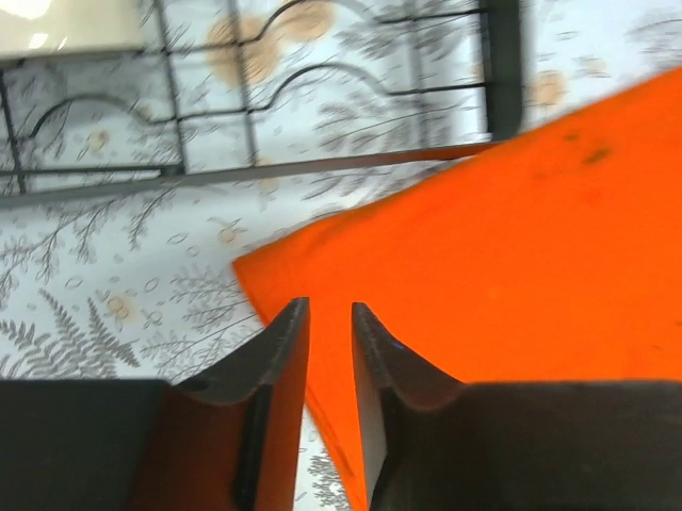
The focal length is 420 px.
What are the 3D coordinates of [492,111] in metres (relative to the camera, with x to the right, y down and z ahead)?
(0.075, -0.069, 0.194)

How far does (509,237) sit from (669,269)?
0.102m

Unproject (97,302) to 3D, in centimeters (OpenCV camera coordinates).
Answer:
(-13.9, 2.6, 24.5)

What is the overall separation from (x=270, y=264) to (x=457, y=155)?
124 millimetres

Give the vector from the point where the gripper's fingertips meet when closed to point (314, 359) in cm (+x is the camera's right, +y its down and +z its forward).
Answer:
(-0.9, 4.1, 9.6)

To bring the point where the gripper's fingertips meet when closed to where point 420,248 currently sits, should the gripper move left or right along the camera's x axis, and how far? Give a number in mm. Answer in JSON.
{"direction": "right", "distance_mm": 52}

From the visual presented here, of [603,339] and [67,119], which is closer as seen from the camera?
[67,119]

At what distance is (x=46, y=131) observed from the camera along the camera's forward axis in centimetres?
23.2

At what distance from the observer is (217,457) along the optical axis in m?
0.048

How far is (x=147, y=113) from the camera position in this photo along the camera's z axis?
9.16 inches

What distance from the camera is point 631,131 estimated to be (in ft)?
0.780

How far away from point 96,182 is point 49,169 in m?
0.027

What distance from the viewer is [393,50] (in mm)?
233

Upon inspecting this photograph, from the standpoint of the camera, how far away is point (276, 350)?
95 mm

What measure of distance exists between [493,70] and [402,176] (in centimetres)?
7.3

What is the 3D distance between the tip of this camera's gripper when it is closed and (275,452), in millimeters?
81

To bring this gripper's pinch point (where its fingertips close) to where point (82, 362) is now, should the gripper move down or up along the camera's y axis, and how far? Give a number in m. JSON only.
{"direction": "down", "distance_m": 0.044}

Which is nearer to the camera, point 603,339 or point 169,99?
point 169,99

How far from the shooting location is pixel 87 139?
9.18 inches

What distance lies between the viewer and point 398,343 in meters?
0.102

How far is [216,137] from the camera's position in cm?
23.6

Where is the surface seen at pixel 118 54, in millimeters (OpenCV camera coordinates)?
(-117, -112, 227)

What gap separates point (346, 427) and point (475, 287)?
11.5 centimetres

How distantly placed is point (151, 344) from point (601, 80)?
0.305 m
